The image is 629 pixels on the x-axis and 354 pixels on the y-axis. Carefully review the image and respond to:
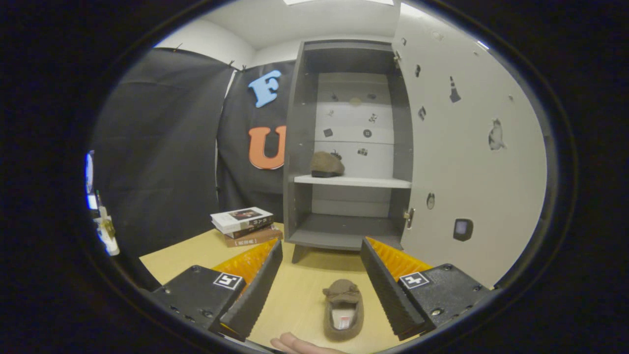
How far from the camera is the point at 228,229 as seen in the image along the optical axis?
1.848 feet

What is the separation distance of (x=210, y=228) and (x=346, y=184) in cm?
101.8

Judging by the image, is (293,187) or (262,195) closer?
(293,187)

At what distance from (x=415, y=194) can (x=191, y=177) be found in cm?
113.2

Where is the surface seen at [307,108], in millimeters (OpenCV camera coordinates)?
(-42, -330, 556)

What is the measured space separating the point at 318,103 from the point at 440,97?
57.8 cm

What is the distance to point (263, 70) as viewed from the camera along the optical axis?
92.0cm

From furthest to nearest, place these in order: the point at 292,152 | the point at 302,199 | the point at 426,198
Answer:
the point at 302,199
the point at 292,152
the point at 426,198

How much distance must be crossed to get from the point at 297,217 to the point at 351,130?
46.1 cm

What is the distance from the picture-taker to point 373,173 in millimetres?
649

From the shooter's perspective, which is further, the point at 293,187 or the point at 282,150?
the point at 282,150

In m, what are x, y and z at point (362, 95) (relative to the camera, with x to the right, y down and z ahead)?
(0.204, -0.469, 0.622)

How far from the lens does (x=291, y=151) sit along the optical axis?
0.455 m

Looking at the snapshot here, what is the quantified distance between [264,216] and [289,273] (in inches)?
14.51

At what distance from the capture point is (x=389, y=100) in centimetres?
59.6

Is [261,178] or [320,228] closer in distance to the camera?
[320,228]

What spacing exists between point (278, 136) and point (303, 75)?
0.510m

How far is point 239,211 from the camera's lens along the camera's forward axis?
0.746 meters

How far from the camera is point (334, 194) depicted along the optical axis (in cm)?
68.0

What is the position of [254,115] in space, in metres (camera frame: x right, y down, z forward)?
(-0.435, -0.531, 0.945)

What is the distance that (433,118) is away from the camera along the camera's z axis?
240mm

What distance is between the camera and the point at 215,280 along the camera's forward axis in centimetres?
6.1

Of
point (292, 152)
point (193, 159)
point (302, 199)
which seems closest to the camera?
point (292, 152)
